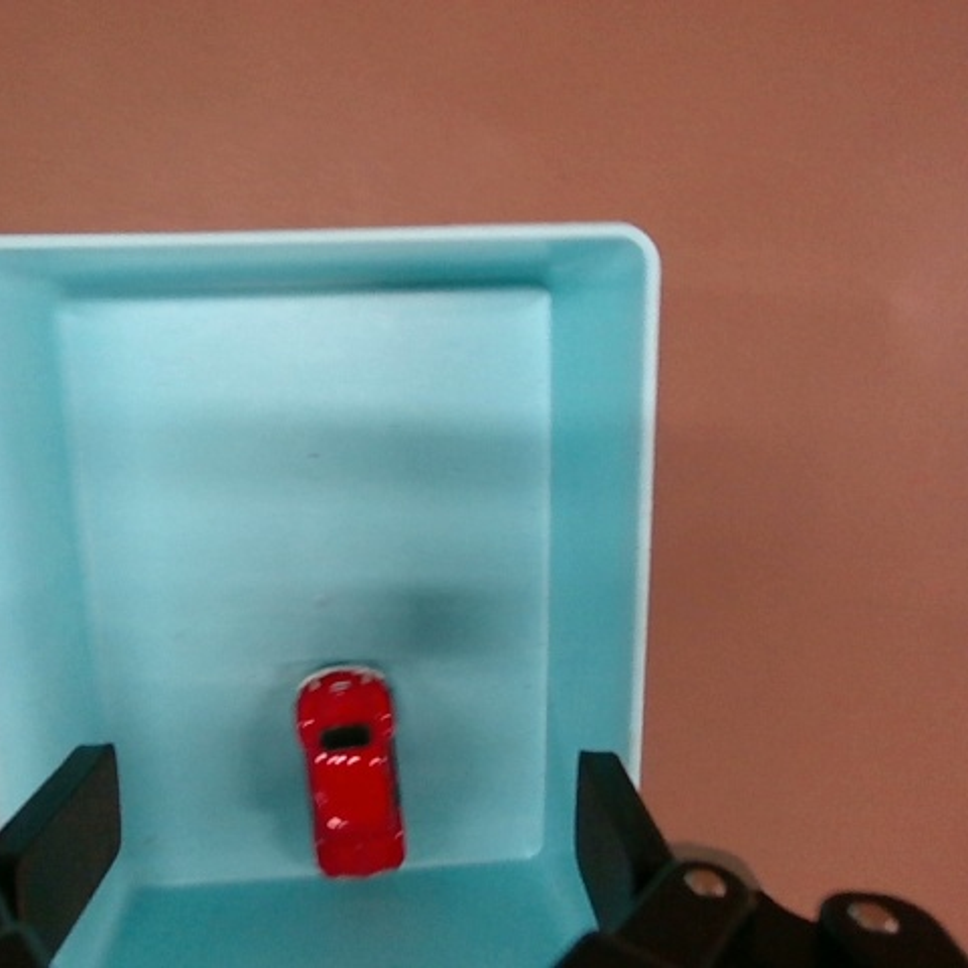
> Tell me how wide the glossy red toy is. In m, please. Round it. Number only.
0.04
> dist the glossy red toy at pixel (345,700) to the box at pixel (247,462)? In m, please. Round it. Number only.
0.12
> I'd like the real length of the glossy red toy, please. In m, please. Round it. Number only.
0.10
